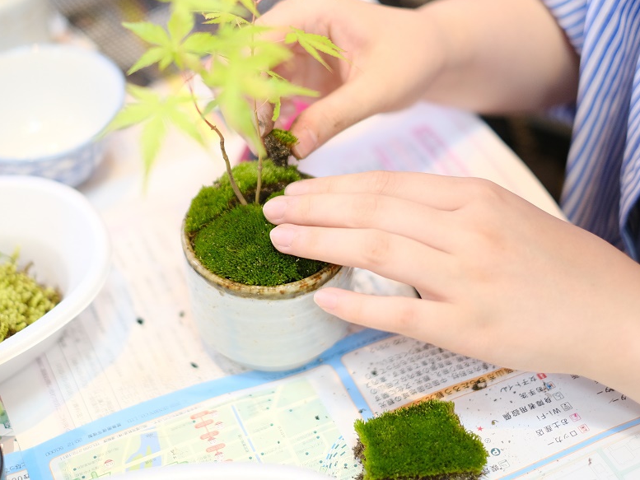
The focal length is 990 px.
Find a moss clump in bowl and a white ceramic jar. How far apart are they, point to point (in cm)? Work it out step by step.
Moss clump in bowl: at (244, 228), depth ≈ 45.8 cm
White ceramic jar: at (263, 316), depth ≈ 45.1 cm
Difference in the image plane ≈ 4.1 cm
Depth difference = 45.8 − 45.1 = 0.7 cm
Total distance = √(difference in the image plane² + depth difference²) = √(4.1² + 0.7²) = 4.2 cm
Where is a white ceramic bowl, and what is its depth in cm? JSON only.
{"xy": [34, 112], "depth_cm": 62.6}
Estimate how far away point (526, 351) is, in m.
0.448
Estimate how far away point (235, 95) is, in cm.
36.6
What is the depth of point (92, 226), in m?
0.496
